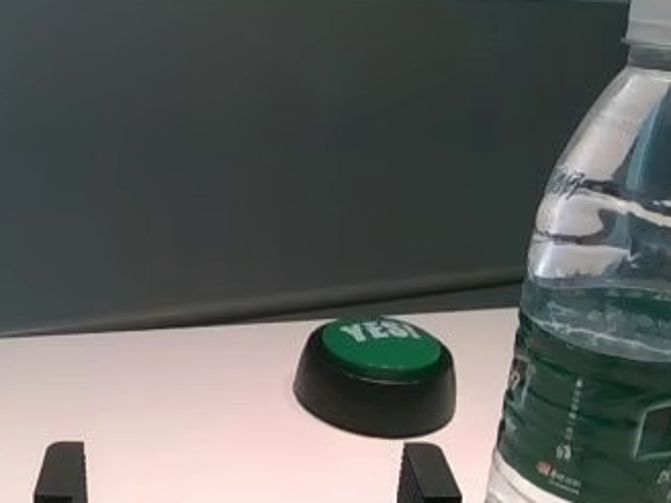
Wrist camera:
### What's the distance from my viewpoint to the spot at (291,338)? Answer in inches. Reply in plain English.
The spot at (291,338) sits 20.2 inches from the camera.

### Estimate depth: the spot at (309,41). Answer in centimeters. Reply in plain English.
Along the camera's viewing axis, the spot at (309,41) is 100.8 centimeters out.

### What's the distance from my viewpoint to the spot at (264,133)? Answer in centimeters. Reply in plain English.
The distance between the lens and the spot at (264,133) is 102.0 centimeters.

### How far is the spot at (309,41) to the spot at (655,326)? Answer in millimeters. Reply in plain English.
The distance of the spot at (309,41) from the spot at (655,326) is about 822 millimeters.

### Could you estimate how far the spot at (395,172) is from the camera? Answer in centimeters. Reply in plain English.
Looking through the camera, the spot at (395,172) is about 113.8 centimeters away.

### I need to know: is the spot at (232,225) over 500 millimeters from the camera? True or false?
true

